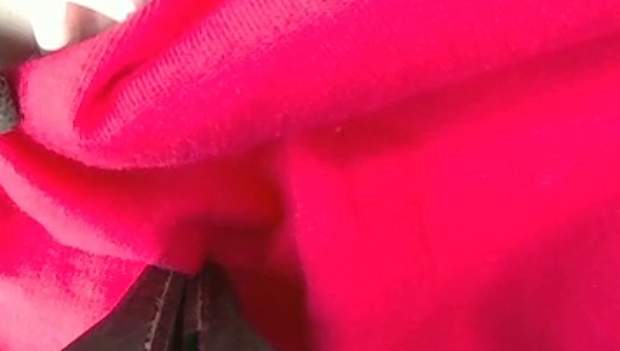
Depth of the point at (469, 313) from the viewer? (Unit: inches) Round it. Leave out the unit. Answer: 5
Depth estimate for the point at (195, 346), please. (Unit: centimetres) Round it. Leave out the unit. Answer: 10
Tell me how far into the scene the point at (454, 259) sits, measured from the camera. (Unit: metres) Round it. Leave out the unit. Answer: 0.12
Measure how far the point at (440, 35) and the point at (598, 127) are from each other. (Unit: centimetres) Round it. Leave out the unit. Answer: 4
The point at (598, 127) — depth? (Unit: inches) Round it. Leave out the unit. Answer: 5
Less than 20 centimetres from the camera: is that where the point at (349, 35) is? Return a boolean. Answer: true
